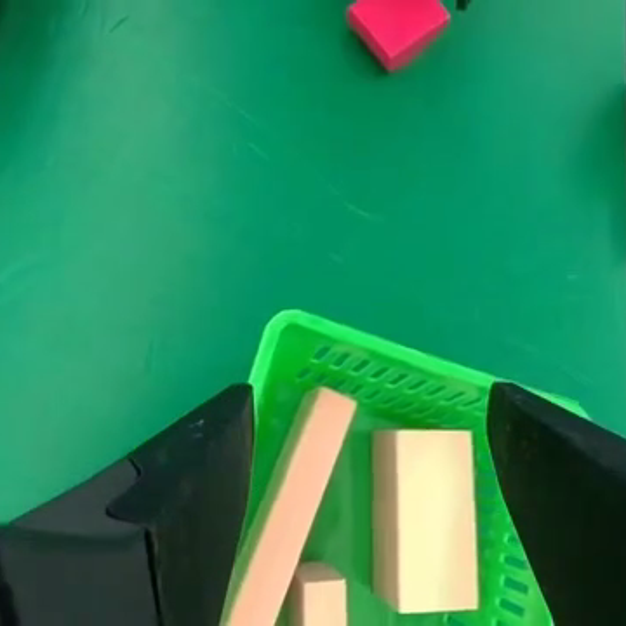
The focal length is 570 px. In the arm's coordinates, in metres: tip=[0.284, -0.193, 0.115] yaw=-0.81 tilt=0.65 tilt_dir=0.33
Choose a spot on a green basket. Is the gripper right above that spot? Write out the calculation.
Green basket: at (332, 339)
Going straight down, the gripper lands at: (276, 432)
Offset right in the image ~ 0.010 m
Offset up in the image ~ 0.026 m
Image right, in the arm's axes = (cos(yaw), sin(yaw)) = (cos(-0.81), sin(-0.81)) = (0.689, -0.724)
Image up, in the arm's axes = (-sin(yaw), cos(yaw)) = (0.724, 0.689)
Move = offset right * image right + offset up * image up = 0.010 * (0.689, -0.724) + 0.026 * (0.724, 0.689) = (0.026, 0.011) m
Goal = tip + move = (0.284, -0.193) + (0.026, 0.011) = (0.310, -0.182) m
Distance to move = sqrt(0.026**2 + 0.011**2) = 0.028 m
Lined up (within 0.02 m)? 0.028 >= 0.02, so no
